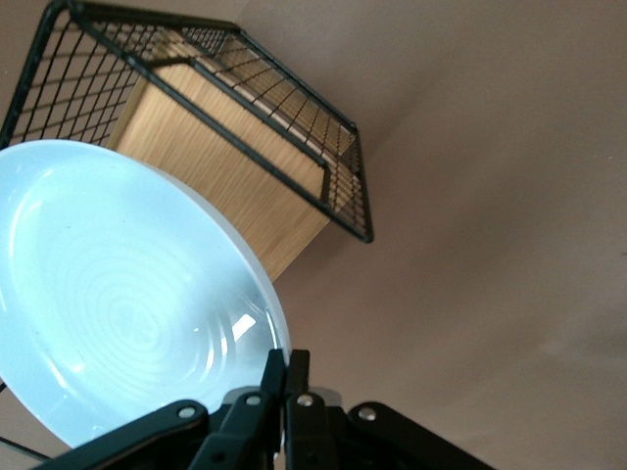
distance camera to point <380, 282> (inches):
19
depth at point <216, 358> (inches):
7
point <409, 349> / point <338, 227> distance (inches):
9
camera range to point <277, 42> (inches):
14
